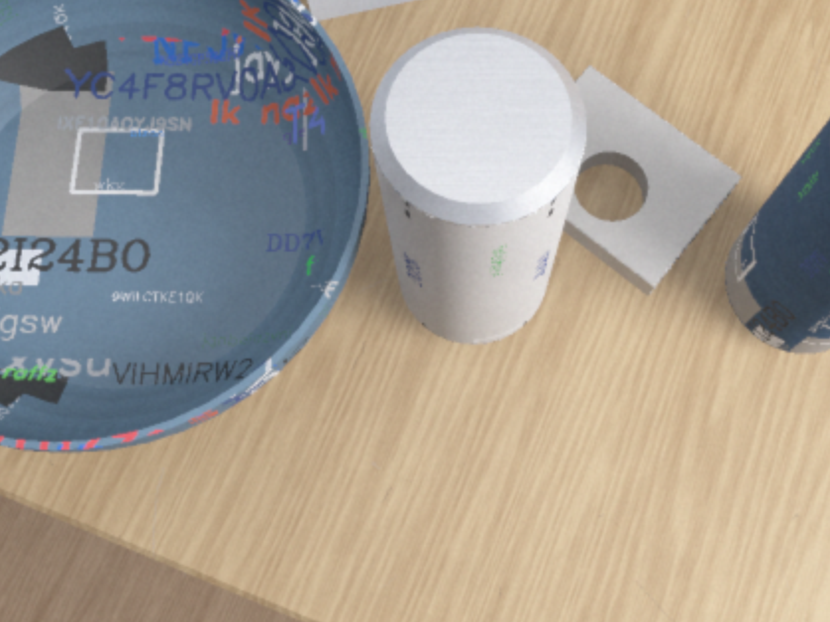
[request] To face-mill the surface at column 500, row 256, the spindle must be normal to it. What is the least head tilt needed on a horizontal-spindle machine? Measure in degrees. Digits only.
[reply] 0
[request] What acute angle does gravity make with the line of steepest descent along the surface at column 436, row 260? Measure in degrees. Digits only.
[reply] 0
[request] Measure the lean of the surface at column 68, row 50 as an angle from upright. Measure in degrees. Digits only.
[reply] 47
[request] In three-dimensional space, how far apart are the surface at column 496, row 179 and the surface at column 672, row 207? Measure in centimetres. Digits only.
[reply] 14.4
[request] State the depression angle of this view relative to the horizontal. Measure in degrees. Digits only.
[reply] 75
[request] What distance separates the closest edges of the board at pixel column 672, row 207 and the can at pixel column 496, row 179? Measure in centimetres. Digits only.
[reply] 0.7
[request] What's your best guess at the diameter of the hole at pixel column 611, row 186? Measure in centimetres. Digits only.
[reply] 2.7
